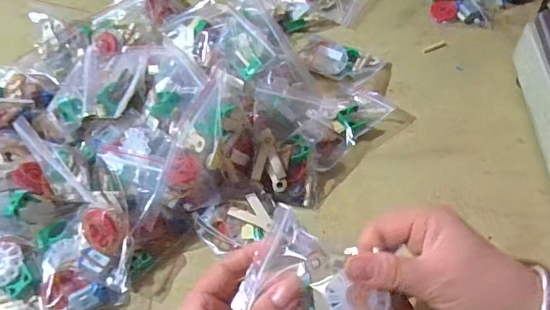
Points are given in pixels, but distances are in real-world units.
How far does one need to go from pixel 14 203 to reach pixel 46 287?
0.081 metres

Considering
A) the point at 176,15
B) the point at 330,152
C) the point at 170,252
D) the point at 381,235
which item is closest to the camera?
the point at 381,235

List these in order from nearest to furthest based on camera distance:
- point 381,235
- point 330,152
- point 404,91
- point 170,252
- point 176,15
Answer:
point 381,235, point 170,252, point 330,152, point 404,91, point 176,15

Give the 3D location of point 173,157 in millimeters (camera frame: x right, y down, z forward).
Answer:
(-84, 3, 387)

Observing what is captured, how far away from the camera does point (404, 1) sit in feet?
1.902

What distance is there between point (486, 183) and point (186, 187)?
28.8 cm

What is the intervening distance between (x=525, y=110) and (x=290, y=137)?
0.261 m

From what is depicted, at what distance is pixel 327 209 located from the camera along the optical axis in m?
0.419

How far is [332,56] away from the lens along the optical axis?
49.9 cm

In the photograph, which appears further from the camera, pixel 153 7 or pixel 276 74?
pixel 153 7

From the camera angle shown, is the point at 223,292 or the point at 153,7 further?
the point at 153,7

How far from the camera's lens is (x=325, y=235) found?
39.8cm

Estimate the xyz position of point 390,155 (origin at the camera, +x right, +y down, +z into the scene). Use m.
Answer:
(0.123, 0.000, 0.458)

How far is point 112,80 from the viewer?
17.82 inches

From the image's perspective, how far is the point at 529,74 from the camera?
452 mm

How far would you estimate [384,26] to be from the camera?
0.564 meters

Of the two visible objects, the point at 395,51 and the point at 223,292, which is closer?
the point at 223,292

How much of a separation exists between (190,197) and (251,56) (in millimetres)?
160

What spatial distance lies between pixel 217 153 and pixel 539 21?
357mm

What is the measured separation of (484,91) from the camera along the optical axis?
19.16 inches

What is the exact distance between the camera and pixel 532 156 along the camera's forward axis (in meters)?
0.425

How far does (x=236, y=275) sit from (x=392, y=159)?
0.715 ft

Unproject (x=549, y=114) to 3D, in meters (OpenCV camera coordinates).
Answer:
(0.267, -0.040, 0.406)
